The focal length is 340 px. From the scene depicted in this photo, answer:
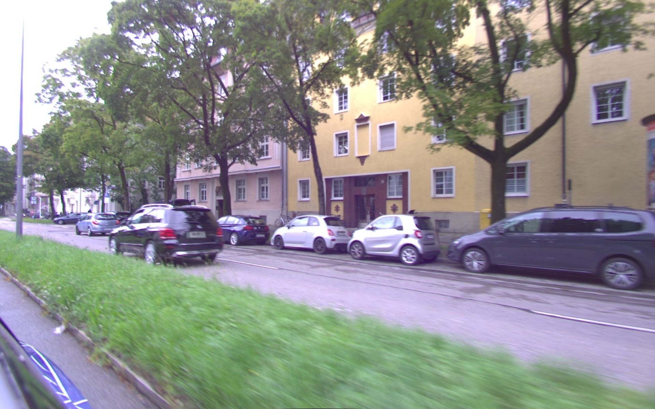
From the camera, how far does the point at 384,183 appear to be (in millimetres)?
22009

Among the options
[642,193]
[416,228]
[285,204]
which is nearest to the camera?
[416,228]

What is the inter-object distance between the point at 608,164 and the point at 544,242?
35.1 ft

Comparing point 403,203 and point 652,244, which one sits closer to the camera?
point 652,244

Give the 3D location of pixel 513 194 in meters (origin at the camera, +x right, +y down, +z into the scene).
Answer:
(9.66, -0.44, 17.19)

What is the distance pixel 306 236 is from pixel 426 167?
398 inches

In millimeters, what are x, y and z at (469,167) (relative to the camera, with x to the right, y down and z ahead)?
(7970, -1885, 18435)

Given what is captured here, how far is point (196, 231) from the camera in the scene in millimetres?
7892

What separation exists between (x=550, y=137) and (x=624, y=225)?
10.6m

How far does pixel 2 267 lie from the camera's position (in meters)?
8.11

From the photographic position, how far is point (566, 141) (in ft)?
51.2

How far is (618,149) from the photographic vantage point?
1445 cm

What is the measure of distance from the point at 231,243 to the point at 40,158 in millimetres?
47759

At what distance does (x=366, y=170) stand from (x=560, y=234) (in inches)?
610

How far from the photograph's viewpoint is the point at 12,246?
1088cm

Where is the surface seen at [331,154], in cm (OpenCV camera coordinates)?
(67, -349, 2479)

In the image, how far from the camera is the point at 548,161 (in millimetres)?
16085

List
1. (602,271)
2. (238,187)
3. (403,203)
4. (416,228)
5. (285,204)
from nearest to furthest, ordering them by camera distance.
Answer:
(602,271)
(416,228)
(403,203)
(285,204)
(238,187)

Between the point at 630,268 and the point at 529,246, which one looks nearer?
the point at 630,268

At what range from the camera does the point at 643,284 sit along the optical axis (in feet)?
22.5

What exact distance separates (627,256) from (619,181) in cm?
1027

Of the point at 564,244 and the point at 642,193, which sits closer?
the point at 564,244

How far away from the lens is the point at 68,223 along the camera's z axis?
4104 cm
